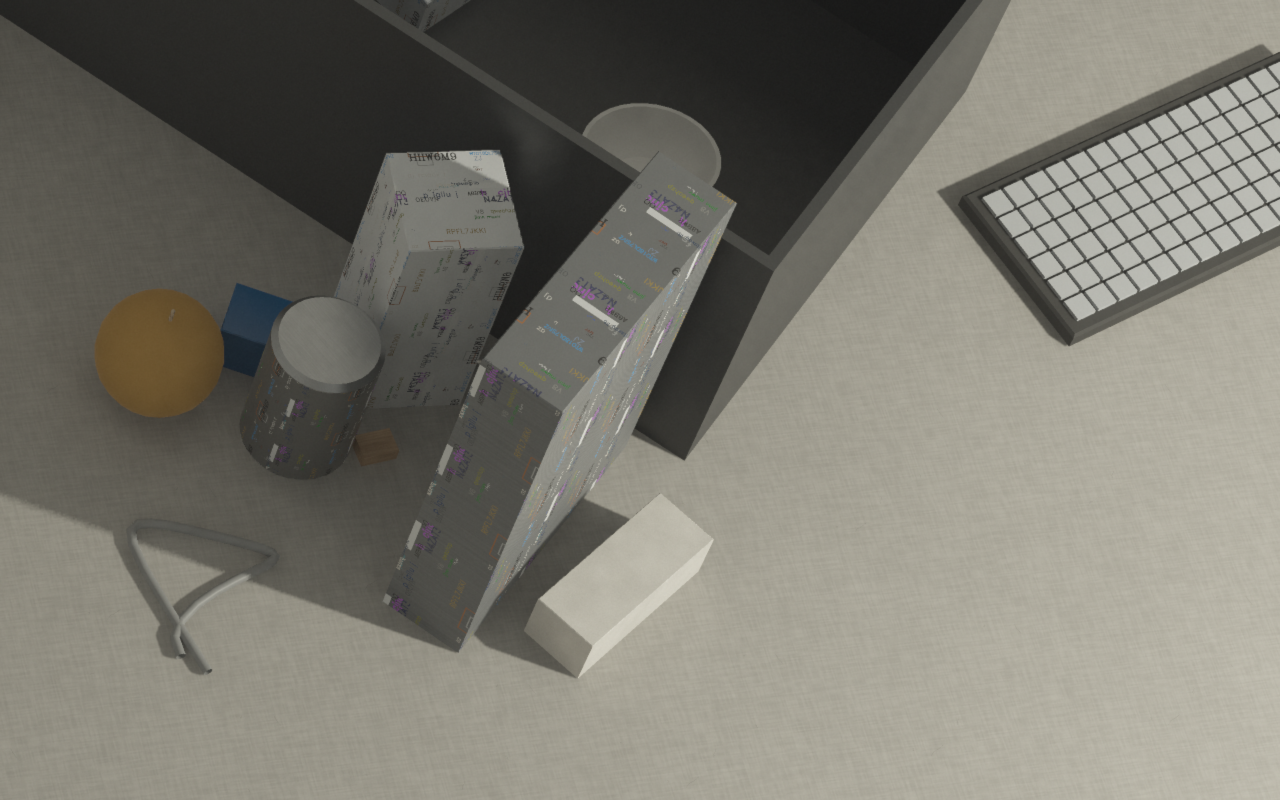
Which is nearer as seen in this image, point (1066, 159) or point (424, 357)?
point (424, 357)

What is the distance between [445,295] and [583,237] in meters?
0.10

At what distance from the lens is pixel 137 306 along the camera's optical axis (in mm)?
3700

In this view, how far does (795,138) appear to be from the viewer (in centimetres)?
399.9

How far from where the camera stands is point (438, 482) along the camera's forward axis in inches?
141.37

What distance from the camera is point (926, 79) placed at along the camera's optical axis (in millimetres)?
3795

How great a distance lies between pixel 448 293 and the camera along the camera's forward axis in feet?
12.11

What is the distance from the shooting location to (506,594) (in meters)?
3.73

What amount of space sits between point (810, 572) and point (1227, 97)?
533 mm

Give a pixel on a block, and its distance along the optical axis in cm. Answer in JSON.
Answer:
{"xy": [618, 585], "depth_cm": 371.2}

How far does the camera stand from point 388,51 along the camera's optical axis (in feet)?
12.15

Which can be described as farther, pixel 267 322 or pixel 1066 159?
pixel 1066 159

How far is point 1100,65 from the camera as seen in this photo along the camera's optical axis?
411.0 cm

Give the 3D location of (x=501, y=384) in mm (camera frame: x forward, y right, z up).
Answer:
(3491, -83, 9)

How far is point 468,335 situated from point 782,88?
0.39 m

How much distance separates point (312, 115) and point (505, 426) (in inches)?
14.29

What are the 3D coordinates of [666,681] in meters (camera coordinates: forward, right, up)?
(3.729, 0.017, -0.180)
